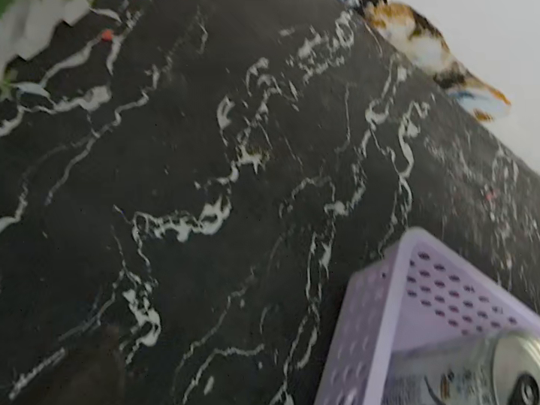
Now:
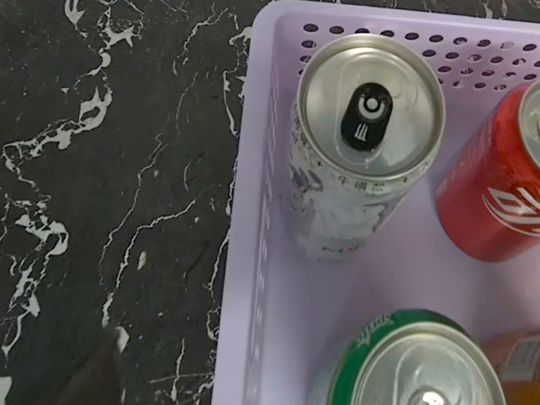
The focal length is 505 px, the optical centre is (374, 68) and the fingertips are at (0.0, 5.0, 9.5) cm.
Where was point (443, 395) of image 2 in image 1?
out of view
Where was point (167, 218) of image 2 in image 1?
[239, 352]
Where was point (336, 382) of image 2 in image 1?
out of view
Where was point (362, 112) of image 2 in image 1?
[523, 396]
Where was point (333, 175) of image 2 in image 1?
out of view
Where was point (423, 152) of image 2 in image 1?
out of view
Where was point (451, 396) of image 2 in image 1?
out of view
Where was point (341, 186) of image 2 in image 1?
out of view
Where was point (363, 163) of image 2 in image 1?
out of view
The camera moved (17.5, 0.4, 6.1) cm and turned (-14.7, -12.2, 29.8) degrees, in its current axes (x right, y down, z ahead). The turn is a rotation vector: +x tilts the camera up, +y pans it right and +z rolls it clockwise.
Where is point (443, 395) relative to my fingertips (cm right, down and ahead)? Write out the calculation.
Match in image 1: out of view, so can't triangulate
Estimated depth ≈ 17.0 cm
Right of the camera ≈ 2.4 cm
Down from the camera ≈ 10.3 cm
Offset = (right, down, depth) - fingertips = (2.4, 10.3, 17.0) - (0.0, 5.0, 9.5) = (2.4, 5.3, 7.5) cm
Is that point where the fingertips would close? no
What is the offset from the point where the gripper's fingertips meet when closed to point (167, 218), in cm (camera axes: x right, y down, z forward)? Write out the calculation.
Match in image 1: (239, 352)
Lens distortion: small
With the camera's turn undone = (239, 352) rotated by (14.7, 12.2, -29.8) degrees = (463, 203)
Shift in x = 463 - 167 = 296 px
Pixels from centre = 463 - 374 = 89 px
Depth = (focal length × move right - pixels from centre × move ahead) / shift = (505 × 17.5 - 89 × 6.1) / 296 = (8837.5 - 542.9) / 296 = 8294.6 / 296 = 28.0 cm
Right of the camera ≈ -11.4 cm
Down from the camera ≈ 7.8 cm
Offset = (right, down, depth) - fingertips = (-11.4, 7.8, 28.0) - (0.0, 5.0, 9.5) = (-11.4, 2.8, 18.5) cm
Is that point where the fingertips would close? no
